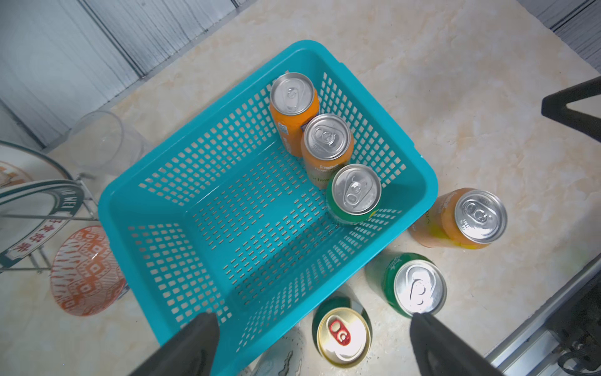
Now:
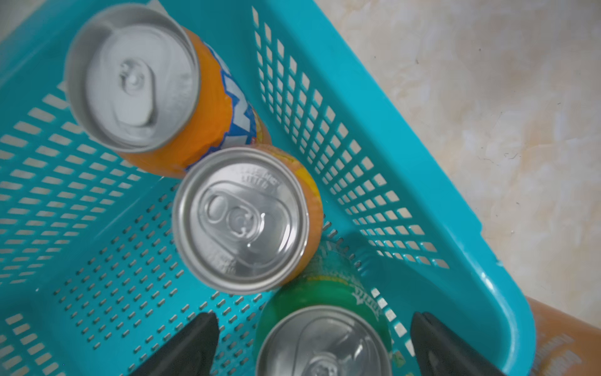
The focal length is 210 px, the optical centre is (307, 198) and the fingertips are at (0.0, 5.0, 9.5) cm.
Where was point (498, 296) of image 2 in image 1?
[421, 169]
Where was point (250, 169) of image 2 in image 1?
[330, 121]
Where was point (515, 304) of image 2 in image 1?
[428, 172]
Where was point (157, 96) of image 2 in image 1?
[299, 99]
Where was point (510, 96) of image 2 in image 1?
[447, 112]
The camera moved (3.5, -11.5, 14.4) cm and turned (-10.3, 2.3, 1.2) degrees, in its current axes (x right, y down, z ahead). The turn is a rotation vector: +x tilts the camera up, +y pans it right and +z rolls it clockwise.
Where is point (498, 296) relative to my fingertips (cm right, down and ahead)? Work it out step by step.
Same point in image 1: (421, 169)
Lens distortion: small
With the camera's turn undone = (421, 169) rotated by (10.3, -2.3, -1.2) degrees = (414, 128)
Disparity in y = 128 − 296 = -168 px
Pixels from centre = 128 − 198 = -70 px
Depth = (focal length × move down − pixels from centre × move ahead) / disparity = (210 × (-11.5) − (-70) × 14.4) / (-168) = (-2415 − (-1008)) / (-168) = -1407 / (-168) = 8.4 cm
Right of the camera ≈ 7.6 cm
Down from the camera ≈ 3.6 cm
Offset = (right, down, depth) − fingertips = (7.6, 3.6, 8.4) − (0.0, 5.0, 9.5) = (7.6, -1.4, -1.1) cm
Would the fingertips close on that exact spot? no
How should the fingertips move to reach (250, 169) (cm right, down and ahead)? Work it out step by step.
Same point in image 1: (330, 121)
Lens distortion: small, but non-square pixels can throw off triangulation
Depth ≈ 7.9 cm
Right of the camera = (x − centre x) × depth / focal length = (250 − 307) × 7.9 / 210 = -2.1 cm
Down from the camera = (y − centre y) × depth / focal length = (169 − 198) × 7.9 / 210 = -1.1 cm
Offset = (right, down, depth) − fingertips = (-2.1, -1.1, 7.9) − (0.0, 5.0, 9.5) = (-2.1, -6.1, -1.6) cm
Would the fingertips close on that exact spot? no
